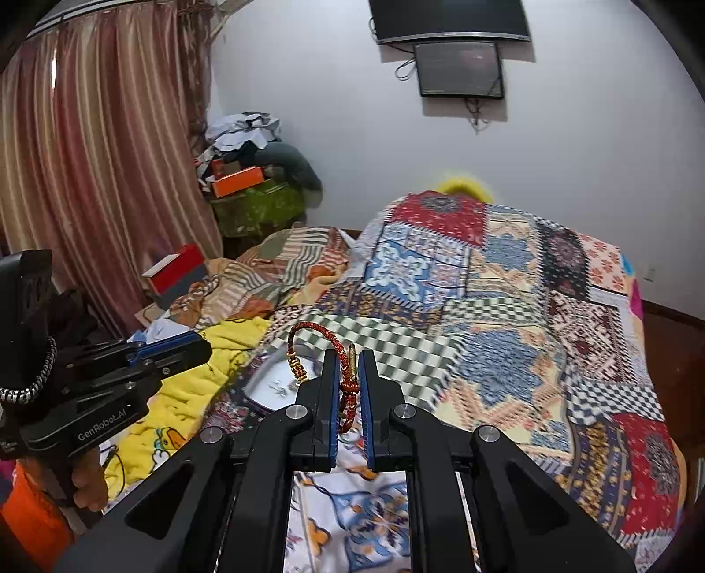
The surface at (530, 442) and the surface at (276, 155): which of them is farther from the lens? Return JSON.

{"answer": "surface at (276, 155)"}

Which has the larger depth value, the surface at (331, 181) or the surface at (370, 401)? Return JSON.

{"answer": "surface at (331, 181)"}

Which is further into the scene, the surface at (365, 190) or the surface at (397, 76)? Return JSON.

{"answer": "surface at (365, 190)"}

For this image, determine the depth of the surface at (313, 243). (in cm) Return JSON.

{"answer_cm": 102.5}

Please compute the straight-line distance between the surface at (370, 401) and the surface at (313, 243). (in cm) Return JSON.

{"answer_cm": 97.4}

